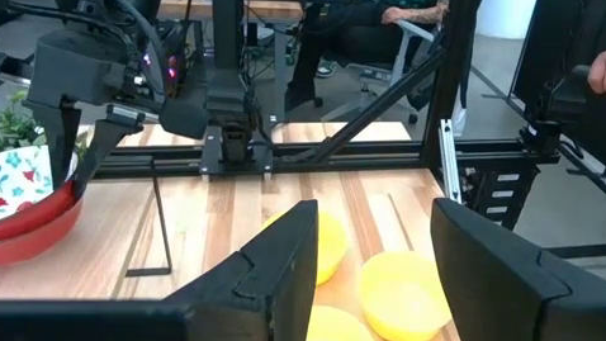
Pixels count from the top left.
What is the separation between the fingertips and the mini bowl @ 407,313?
Around 437 mm, I'd say.
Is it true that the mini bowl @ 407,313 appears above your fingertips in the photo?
No.
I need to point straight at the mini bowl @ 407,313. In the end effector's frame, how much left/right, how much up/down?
It's 70 mm right and 305 mm down.
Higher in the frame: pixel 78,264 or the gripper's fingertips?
In the frame, the gripper's fingertips appear higher than pixel 78,264.
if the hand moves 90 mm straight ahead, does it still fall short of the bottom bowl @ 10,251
yes
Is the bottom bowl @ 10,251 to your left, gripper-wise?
yes
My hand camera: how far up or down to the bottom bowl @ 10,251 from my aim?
127 mm down in the wrist view.
